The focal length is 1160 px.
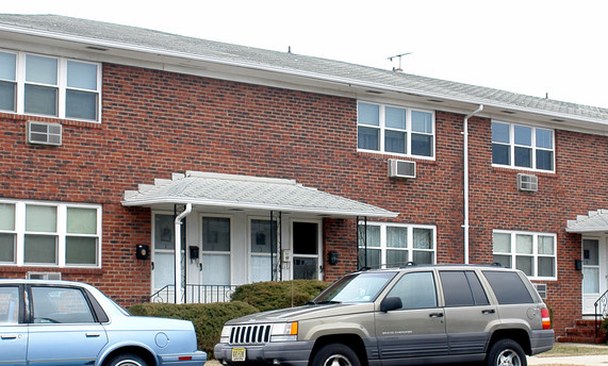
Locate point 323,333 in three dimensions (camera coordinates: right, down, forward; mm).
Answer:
(245, 1917, 14824)

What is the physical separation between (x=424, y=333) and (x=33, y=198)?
8520 millimetres

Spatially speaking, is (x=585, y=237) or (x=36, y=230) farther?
(x=585, y=237)

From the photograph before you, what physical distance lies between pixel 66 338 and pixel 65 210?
8.49m

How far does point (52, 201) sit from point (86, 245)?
1.04 m

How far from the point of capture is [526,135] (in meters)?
29.5

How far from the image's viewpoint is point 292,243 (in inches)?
961

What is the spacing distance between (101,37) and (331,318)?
29.2ft

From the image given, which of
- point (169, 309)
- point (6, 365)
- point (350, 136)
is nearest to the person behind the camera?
point (6, 365)

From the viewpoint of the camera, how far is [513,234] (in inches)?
1133

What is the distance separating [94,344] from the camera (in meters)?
13.2

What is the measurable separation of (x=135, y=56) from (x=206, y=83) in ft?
5.76

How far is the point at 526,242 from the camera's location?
29133mm

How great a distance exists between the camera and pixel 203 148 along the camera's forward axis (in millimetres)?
23106

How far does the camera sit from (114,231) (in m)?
21.7

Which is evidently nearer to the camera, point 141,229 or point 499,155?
point 141,229

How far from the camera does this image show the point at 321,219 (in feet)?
81.3

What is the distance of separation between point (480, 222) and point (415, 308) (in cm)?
1268

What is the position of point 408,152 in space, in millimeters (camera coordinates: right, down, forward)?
(2402, -698, 26765)

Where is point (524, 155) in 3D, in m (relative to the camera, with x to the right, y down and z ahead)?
(5.58, -0.69, 29.42)

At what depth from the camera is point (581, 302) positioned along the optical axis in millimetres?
30427

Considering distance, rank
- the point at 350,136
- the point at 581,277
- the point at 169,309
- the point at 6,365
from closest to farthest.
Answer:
the point at 6,365, the point at 169,309, the point at 350,136, the point at 581,277

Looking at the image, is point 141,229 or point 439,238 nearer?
point 141,229
